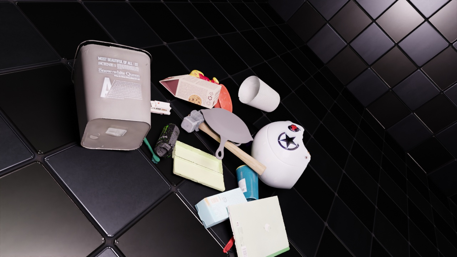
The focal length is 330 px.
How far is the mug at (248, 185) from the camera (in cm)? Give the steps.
Endpoints: (245, 164), (251, 200)
Real size ≈ 12.4 cm
Apparent size = √((251 - 245)² + (200 - 164)²) = 36 px
Depth = focal length · real size / apparent size = 330 · 12.4 / 36 = 113.7 cm
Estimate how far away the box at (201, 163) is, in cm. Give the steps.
Endpoints: (172, 156), (223, 176)
Real size ≈ 17.6 cm
Apparent size = √((223 - 172)² + (176 - 156)²) = 55 px
Depth = focal length · real size / apparent size = 330 · 17.6 / 55 = 105.6 cm
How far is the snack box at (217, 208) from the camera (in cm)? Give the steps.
Endpoints: (198, 216), (244, 195)
Real size ≈ 15.0 cm
Apparent size = √((244 - 198)² + (216 - 195)²) = 51 px
Depth = focal length · real size / apparent size = 330 · 15.0 / 51 = 97.1 cm
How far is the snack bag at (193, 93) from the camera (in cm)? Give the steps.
Endpoints: (159, 80), (218, 100)
Real size ≈ 22.5 cm
Apparent size = √((218 - 159)² + (100 - 80)²) = 62 px
Depth = focal length · real size / apparent size = 330 · 22.5 / 62 = 119.8 cm
